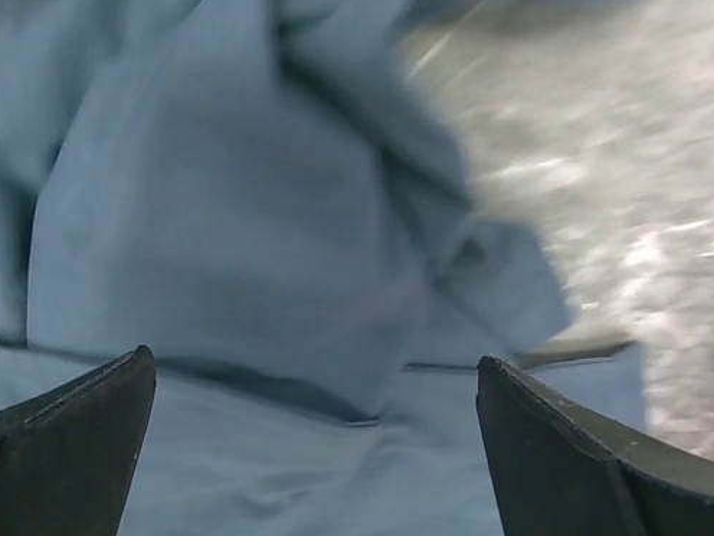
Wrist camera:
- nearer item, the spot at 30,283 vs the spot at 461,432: The spot at 30,283.
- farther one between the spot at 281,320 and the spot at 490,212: The spot at 490,212.
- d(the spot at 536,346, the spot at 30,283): 9 in.
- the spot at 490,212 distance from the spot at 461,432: 4 in.
